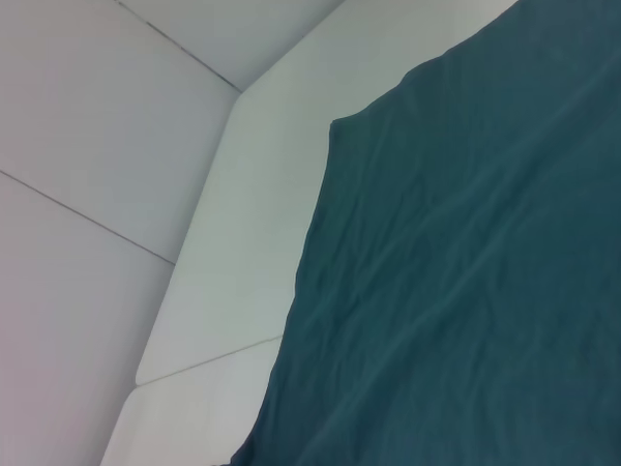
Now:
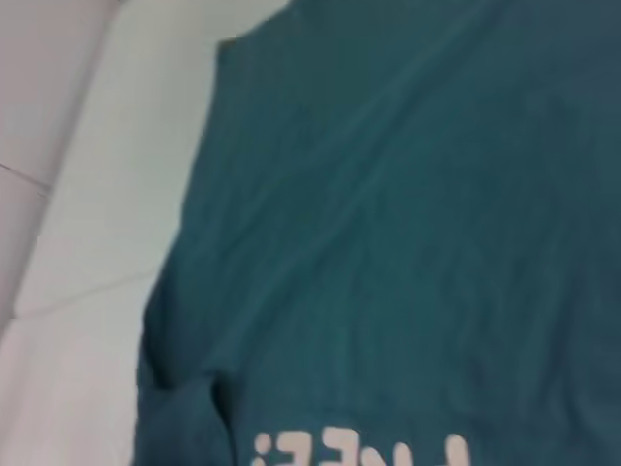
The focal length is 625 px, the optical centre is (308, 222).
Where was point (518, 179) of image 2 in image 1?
out of view
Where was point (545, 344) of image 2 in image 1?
out of view
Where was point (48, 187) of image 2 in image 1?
[171, 263]
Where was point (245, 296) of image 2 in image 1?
[362, 364]
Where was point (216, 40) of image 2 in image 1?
[331, 121]
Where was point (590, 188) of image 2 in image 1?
out of view
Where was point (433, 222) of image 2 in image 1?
[564, 284]
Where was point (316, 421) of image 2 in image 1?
out of view
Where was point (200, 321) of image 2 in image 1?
[316, 389]
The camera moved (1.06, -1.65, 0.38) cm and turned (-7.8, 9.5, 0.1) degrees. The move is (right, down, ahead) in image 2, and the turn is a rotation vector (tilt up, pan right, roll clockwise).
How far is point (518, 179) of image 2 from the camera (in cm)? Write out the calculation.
Match in image 1: out of view, so can't triangulate
Depth ≈ 37.6 cm
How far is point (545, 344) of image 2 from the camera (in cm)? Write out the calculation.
Match in image 1: out of view, so can't triangulate
Depth ≈ 32.1 cm
